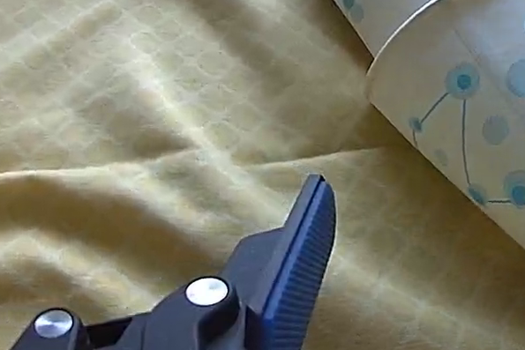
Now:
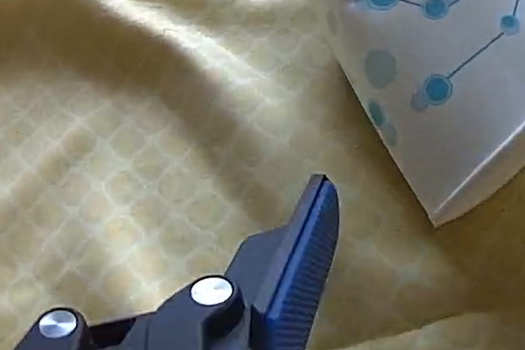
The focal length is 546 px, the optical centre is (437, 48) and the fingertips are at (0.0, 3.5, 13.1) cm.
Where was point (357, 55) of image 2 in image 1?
out of view
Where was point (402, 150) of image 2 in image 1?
[366, 21]
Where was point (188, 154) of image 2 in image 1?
[199, 26]
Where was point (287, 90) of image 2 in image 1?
out of view
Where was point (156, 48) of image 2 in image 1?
out of view
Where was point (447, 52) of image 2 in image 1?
out of view
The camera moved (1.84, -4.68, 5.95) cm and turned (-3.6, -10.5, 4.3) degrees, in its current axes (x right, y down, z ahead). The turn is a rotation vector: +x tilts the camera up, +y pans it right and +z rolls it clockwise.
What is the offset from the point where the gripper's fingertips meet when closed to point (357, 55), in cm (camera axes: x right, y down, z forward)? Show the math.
Same point in image 1: out of view, so can't triangulate
Depth ≈ 14.7 cm
Right of the camera = (x - centre x) · depth / focal length = (357 - 437) · 14.7 / 546 = -2.2 cm
Down from the camera = (y - centre y) · depth / focal length = (55 - 48) · 14.7 / 546 = 0.2 cm
Offset = (right, down, depth) - fingertips = (-2.2, 0.2, 14.7) - (0.0, 3.5, 13.1) = (-2.2, -3.3, 1.6) cm
Is that point where the fingertips would close? no
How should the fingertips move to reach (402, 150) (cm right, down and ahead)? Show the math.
Same point in image 1: (366, 21)
Lens distortion: small
With the camera's turn undone = (366, 21) rotated by (3.6, 10.5, -4.3) degrees = (463, -12)
Parallax in y = -12 - 150 = -162 px
Pixels from centre = -12 - 48 = -60 px
Depth = (focal length · move down - pixels from centre · move ahead) / parallax = (546 · (-4.68) - (-60) · 5.95) / (-162) = (-2555.28 - (-357)) / (-162) = -2198.28 / (-162) = 13.6 cm
Right of the camera = (x - centre x) · depth / focal length = (402 - 437) · 13.6 / 546 = -0.9 cm
Down from the camera = (y - centre y) · depth / focal length = (150 - 48) · 13.6 / 546 = 2.5 cm
Offset = (right, down, depth) - fingertips = (-0.9, 2.5, 13.6) - (0.0, 3.5, 13.1) = (-0.9, -1.0, 0.5) cm
Is that point where the fingertips would close? maybe
